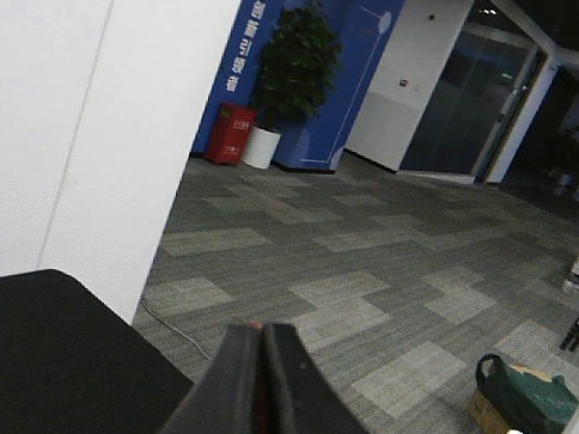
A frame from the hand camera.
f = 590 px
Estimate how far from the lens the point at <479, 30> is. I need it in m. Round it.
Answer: around 6.99m
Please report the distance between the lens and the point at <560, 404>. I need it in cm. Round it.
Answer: around 256cm
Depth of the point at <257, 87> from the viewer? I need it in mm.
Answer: around 5442mm
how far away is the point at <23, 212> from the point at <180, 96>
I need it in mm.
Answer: around 456mm
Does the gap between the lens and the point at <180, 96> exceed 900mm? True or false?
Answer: true
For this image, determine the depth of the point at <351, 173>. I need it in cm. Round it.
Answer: around 686cm
